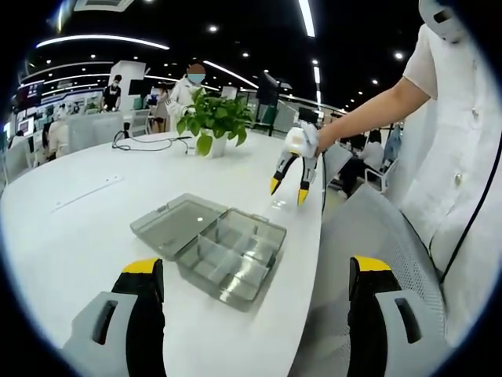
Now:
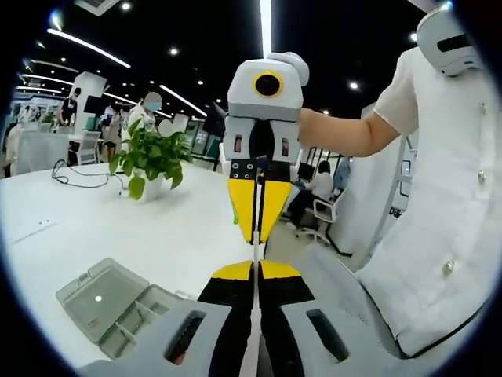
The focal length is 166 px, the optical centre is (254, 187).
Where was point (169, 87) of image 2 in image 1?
[213, 62]
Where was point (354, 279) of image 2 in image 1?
[396, 208]
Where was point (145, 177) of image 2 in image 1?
[212, 136]
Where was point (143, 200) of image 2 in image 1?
[210, 156]
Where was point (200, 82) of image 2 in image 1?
[245, 55]
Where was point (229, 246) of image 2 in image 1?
[291, 192]
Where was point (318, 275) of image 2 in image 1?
[368, 207]
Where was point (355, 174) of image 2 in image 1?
[405, 146]
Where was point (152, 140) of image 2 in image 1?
[217, 104]
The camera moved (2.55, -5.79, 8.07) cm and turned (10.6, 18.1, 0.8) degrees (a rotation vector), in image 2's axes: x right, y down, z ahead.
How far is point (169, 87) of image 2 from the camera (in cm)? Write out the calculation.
Same point in image 1: (213, 62)
Lens distortion: too large to triangulate
Depth by eye ≈ 388.3 cm
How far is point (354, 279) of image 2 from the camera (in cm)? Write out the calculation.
Same point in image 1: (396, 208)
Lens distortion: too large to triangulate
Depth by eye ≈ 18.5 cm
